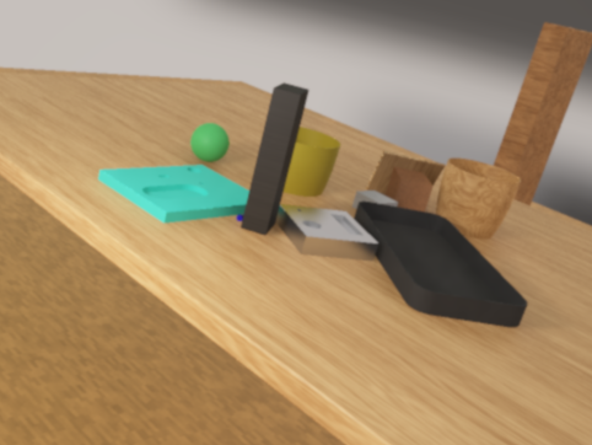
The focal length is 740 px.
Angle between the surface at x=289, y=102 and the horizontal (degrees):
90°
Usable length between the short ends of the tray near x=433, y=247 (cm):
31 cm
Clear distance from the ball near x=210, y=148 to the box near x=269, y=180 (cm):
22 cm
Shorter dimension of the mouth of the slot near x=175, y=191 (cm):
5 cm
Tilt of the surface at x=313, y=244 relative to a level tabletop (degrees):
89°
